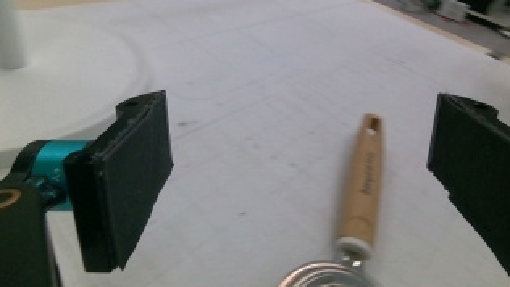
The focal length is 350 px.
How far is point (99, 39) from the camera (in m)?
0.334
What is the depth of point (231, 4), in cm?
51.2
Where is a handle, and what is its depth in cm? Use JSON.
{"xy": [355, 229], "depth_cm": 19.8}
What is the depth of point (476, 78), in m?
0.459
